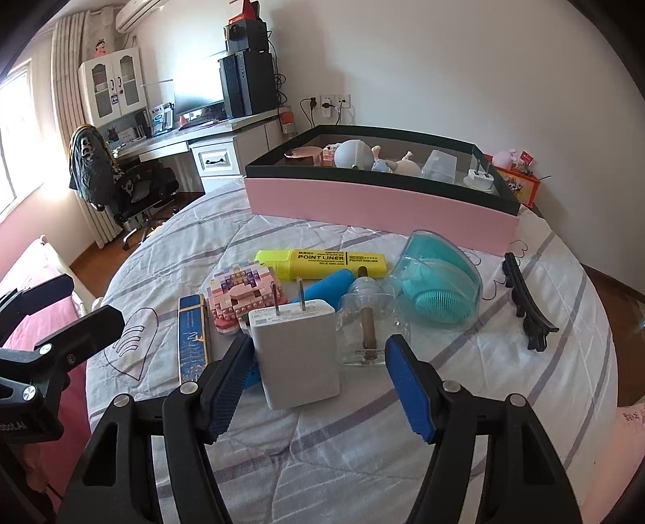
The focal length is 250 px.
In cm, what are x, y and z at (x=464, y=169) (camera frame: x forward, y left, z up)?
(34.0, -24.7, 18.0)

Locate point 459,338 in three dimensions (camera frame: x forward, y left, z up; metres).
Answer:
(0.140, -0.092, -0.041)

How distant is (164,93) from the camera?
136.3 centimetres

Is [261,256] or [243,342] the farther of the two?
[261,256]

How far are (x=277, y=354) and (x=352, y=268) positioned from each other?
98 millimetres

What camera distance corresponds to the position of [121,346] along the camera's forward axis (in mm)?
145

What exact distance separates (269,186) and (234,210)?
0.210 ft

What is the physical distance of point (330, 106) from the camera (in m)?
1.141

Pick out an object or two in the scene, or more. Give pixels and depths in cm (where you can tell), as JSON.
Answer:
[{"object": "white charger", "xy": [296, 357], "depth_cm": 10.1}, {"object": "pink tray", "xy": [379, 208], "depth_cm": 21.8}, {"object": "clear glass bottle", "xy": [367, 327]}, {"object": "pink block model", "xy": [244, 296], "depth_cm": 15.2}, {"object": "yellow highlighter", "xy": [323, 262], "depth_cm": 18.4}]

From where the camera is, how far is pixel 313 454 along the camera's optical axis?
99mm

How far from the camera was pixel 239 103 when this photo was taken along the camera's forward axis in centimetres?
98.7

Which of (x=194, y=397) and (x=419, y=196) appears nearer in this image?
(x=194, y=397)

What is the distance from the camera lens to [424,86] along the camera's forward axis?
89.8cm

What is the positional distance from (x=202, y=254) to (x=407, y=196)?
7.70 inches

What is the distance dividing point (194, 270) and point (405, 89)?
133.4cm

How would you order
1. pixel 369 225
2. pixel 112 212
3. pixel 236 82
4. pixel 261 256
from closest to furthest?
pixel 261 256 → pixel 369 225 → pixel 236 82 → pixel 112 212

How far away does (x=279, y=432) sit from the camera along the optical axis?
10.8 centimetres

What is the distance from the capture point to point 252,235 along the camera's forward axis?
0.784 ft
